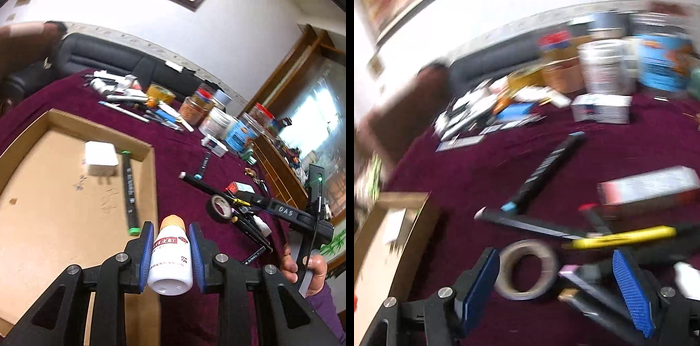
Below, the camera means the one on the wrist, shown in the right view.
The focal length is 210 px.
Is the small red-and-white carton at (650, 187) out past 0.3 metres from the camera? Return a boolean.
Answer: False
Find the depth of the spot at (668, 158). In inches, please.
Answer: Somewhere near 8.3 inches.
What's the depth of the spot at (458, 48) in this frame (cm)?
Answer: The camera is 156.1 centimetres from the spot at (458, 48).
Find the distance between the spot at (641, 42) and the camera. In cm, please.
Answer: It's roughly 26.6 centimetres from the lens.
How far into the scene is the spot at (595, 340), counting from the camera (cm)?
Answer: Maybe 11.2 centimetres.
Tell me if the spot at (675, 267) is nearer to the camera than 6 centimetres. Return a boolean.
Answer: False
